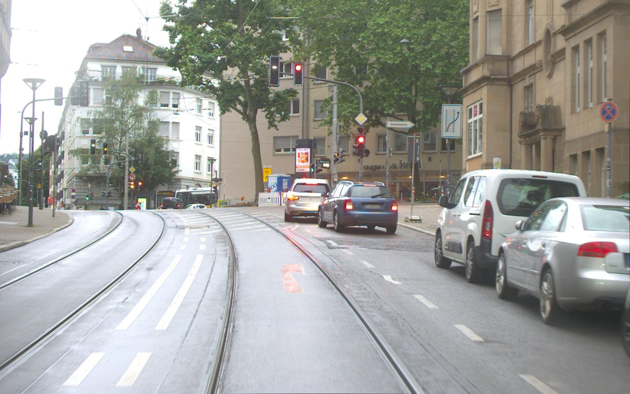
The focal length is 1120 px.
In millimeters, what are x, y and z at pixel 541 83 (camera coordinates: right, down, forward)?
(8313, -3964, 40865)

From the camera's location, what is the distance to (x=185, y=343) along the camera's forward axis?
10.2 metres

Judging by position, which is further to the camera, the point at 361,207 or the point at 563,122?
the point at 563,122

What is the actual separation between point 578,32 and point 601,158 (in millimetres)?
4154

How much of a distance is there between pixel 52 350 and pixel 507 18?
3664 centimetres

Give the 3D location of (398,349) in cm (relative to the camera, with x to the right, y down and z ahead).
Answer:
(75, 136, 983)

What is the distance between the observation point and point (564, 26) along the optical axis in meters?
38.1

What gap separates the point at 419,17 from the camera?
249 ft

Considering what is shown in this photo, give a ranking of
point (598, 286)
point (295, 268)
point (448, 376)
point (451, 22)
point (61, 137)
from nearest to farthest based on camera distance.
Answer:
point (448, 376) → point (598, 286) → point (295, 268) → point (61, 137) → point (451, 22)

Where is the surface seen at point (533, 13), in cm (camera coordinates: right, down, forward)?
(821, -664, 4196)

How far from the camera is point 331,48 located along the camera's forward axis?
242 ft

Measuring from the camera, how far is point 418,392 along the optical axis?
26.3ft

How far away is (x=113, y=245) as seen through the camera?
23652mm

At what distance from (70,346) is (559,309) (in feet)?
17.5

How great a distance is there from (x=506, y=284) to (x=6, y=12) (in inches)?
969

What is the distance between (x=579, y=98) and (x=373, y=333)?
941 inches

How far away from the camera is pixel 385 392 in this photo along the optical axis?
801 centimetres

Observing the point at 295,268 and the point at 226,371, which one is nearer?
the point at 226,371

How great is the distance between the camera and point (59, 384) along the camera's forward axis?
319 inches

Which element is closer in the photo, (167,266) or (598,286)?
(598,286)

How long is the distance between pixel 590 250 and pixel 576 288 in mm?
487

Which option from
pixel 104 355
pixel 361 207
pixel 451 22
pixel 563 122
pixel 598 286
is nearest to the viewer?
pixel 104 355

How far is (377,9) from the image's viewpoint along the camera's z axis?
70.8 m
